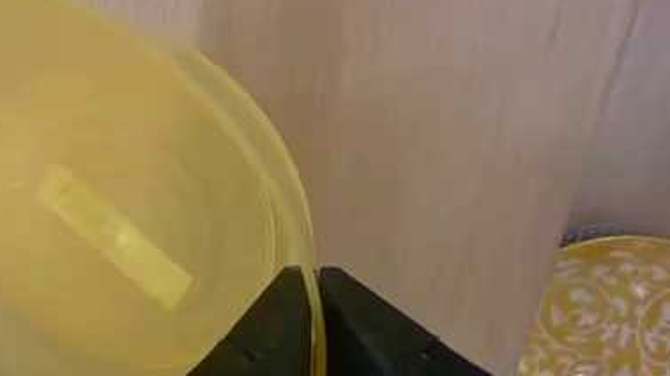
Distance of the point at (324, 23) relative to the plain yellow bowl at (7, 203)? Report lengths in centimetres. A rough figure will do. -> roughly 9 centimetres
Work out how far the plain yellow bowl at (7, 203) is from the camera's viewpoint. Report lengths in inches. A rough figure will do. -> The depth is 5 inches.
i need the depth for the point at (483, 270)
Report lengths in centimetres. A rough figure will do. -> About 17 centimetres.
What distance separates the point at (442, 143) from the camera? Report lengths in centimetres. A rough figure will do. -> 16 centimetres, roughly.
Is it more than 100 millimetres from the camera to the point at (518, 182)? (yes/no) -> Yes.
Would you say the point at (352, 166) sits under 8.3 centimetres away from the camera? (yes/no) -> No.
